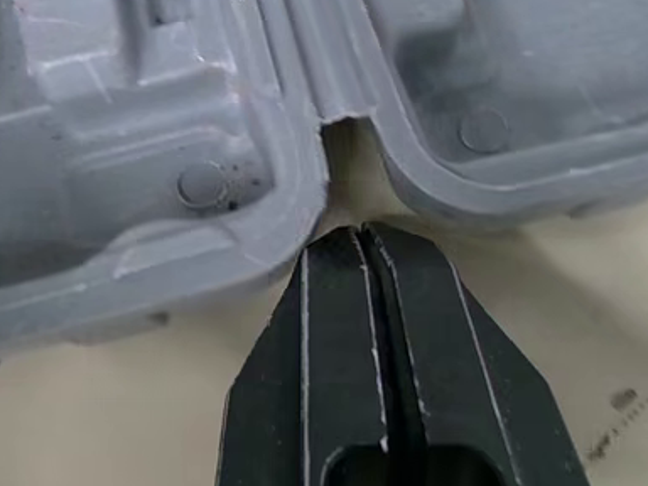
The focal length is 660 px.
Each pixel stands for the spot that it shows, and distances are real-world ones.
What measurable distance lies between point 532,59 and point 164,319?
69mm

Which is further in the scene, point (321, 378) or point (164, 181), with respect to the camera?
point (164, 181)

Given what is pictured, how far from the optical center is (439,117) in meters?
0.099

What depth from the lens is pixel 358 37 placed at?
9.1 cm

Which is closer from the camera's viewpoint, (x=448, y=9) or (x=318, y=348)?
(x=318, y=348)

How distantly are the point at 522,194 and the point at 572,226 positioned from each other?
0.024 meters

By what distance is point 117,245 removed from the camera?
0.266 ft

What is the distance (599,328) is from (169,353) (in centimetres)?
6.3

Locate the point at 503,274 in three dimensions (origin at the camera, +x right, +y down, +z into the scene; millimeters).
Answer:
(27, 5, 100)

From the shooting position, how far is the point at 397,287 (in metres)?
0.075

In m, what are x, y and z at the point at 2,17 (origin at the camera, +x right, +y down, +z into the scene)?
(-0.052, -0.036, 0.101)

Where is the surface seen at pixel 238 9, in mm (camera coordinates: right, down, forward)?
(-12, -34, 93)

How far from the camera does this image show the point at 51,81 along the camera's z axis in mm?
91

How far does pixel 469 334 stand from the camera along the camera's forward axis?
69 millimetres

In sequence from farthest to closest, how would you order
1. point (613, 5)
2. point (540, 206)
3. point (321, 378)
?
point (613, 5)
point (540, 206)
point (321, 378)

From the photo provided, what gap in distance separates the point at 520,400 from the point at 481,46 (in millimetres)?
61

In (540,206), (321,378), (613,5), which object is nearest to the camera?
(321,378)

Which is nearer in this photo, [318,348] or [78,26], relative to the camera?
[318,348]

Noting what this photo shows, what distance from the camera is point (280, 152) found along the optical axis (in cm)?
8.4

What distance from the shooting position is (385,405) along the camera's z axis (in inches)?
2.42

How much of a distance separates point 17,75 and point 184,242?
0.141 ft

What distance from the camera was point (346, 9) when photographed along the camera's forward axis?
0.306 ft
